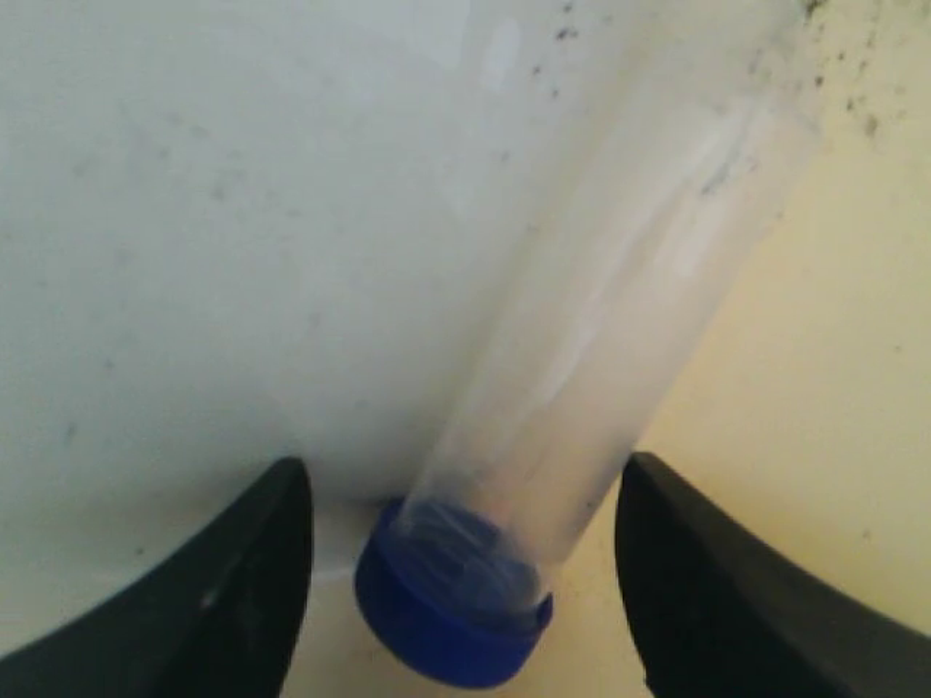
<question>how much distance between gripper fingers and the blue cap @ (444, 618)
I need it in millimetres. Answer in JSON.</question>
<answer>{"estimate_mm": 18}</answer>
